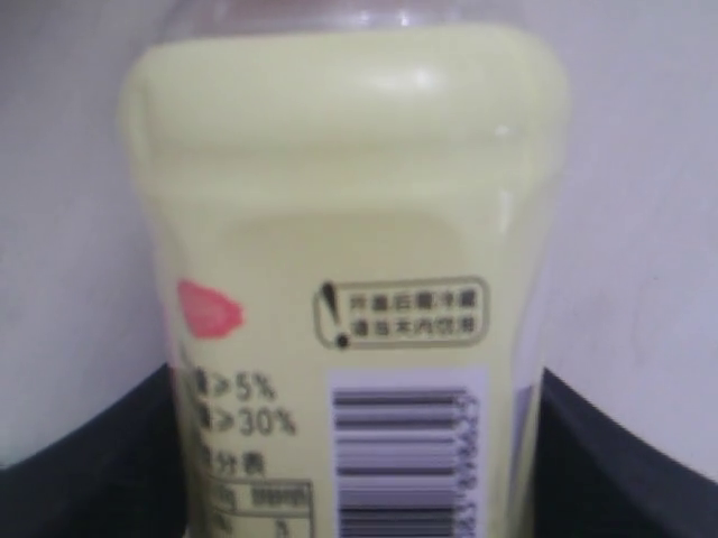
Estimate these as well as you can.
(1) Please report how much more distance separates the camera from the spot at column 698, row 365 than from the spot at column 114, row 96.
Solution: 2.3 cm
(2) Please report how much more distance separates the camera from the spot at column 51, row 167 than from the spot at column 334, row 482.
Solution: 5.1 cm
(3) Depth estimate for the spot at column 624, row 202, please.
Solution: 12.5 cm
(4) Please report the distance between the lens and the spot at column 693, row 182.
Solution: 12.4 cm
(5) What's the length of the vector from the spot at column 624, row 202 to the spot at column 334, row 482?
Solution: 9.3 cm
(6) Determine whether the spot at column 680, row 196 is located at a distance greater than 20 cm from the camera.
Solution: no
